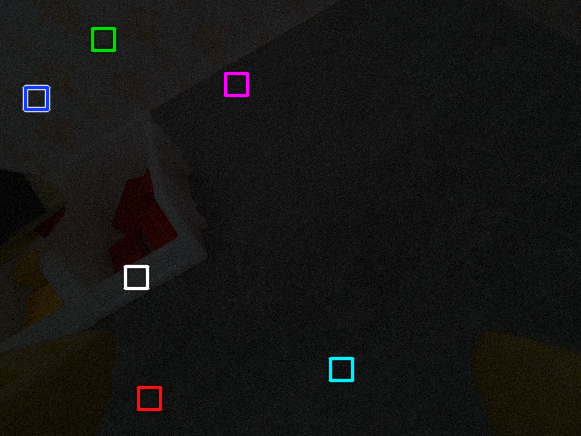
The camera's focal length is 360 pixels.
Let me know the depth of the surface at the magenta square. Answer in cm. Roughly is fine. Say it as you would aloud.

Forty-nine centimetres

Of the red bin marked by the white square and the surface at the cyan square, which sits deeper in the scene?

The red bin marked by the white square

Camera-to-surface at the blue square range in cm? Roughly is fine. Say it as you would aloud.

Fifty-one centimetres

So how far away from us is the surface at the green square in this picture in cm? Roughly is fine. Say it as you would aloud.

Forty-nine centimetres

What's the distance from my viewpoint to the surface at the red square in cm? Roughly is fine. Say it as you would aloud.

Twenty-nine centimetres

